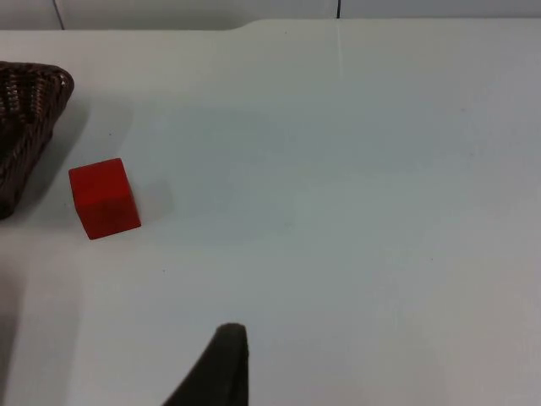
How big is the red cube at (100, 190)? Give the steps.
True span ≈ 6.7 cm
Endpoints: (93, 163), (113, 233)
Span in the image = sqrt((113 - 93)^2 + (233 - 163)^2) = 73 px
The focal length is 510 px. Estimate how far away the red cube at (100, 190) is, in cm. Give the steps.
Distance from the camera = focal length * true span / span in the image = 510 * 6.7 / 73 = 46.8 cm
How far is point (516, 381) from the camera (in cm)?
39.2
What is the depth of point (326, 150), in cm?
55.9
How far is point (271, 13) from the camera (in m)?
0.733
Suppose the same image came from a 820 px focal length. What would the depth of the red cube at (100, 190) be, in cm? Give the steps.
Distance from the camera = focal length * true span / span in the image = 820 * 6.7 / 73 = 75.3 cm
